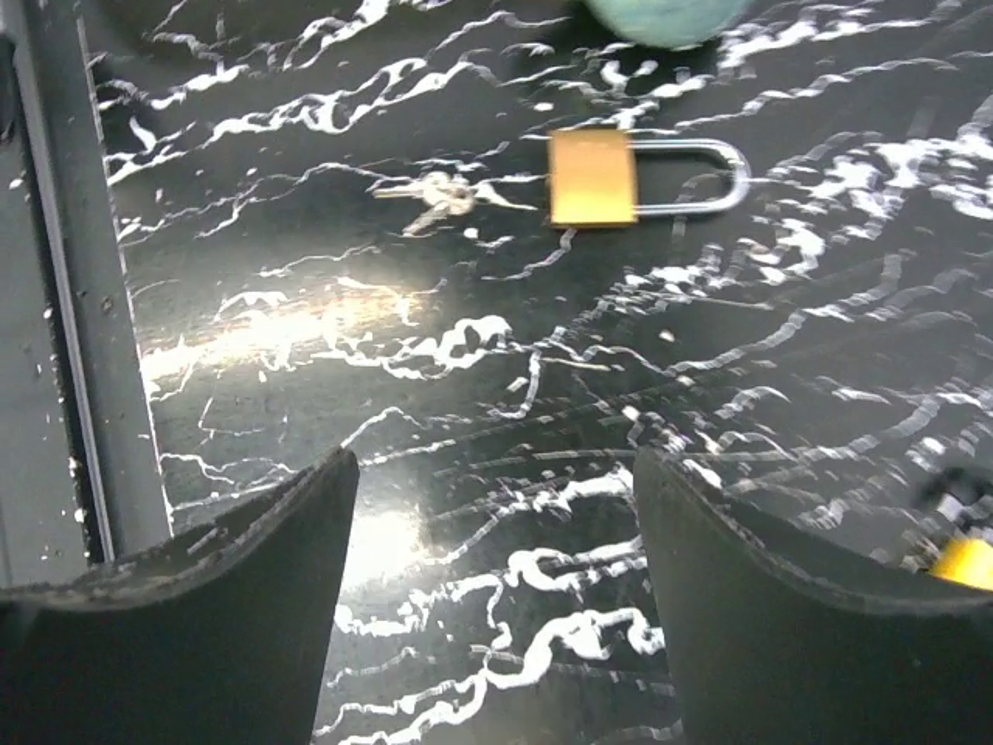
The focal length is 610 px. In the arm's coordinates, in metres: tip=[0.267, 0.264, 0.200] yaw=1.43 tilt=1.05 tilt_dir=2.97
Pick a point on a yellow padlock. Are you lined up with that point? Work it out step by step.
Yellow padlock: at (591, 162)
Spot straight below the gripper: (483, 477)
Error right in the image ≈ 0.060 m
Error up in the image ≈ 0.173 m
Image right, in the arm's axes = (cos(yaw), sin(yaw)) = (cos(1.43), sin(1.43)) = (0.140, 0.990)
Image up, in the arm's axes = (-sin(yaw), cos(yaw)) = (-0.990, 0.140)
Move = error right × image right + error up × image up = 0.060 × (0.140, 0.990) + 0.173 × (-0.990, 0.140) = (-0.163, 0.084) m
New position = tip + move = (0.267, 0.264) + (-0.163, 0.084) = (0.104, 0.348) m
Length of the move = √((-0.163)² + 0.084²) = 0.183 m
Lined up (within 0.02 m)? 0.183 ≥ 0.02, so no
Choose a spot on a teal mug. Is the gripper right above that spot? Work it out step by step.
Teal mug: at (674, 24)
Spot straight below the gripper: (483, 477)
Error right in the image ≈ 0.102 m
Error up in the image ≈ 0.237 m
Image right, in the arm's axes = (cos(yaw), sin(yaw)) = (cos(1.43), sin(1.43)) = (0.140, 0.990)
Image up, in the arm's axes = (-sin(yaw), cos(yaw)) = (-0.990, 0.140)
Move = error right × image right + error up × image up = 0.102 × (0.140, 0.990) + 0.237 × (-0.990, 0.140) = (-0.220, 0.134) m
New position = tip + move = (0.267, 0.264) + (-0.220, 0.134) = (0.047, 0.398) m
Length of the move = √((-0.220)² + 0.134²) = 0.258 m
Lined up (within 0.02 m)? 0.258 ≥ 0.02, so no
